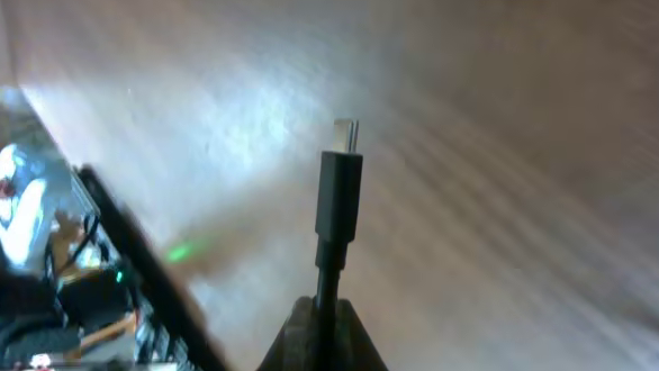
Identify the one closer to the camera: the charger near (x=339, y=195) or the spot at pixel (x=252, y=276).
the charger near (x=339, y=195)

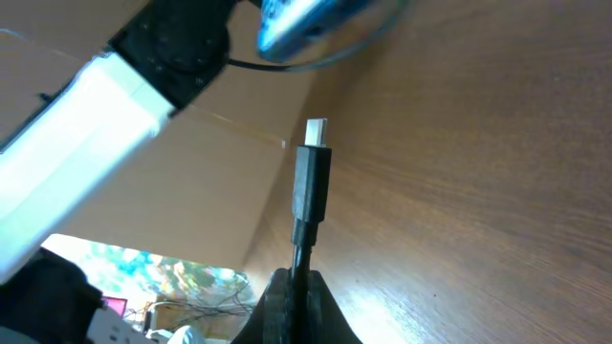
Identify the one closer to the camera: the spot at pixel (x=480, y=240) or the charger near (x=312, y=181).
the charger near (x=312, y=181)

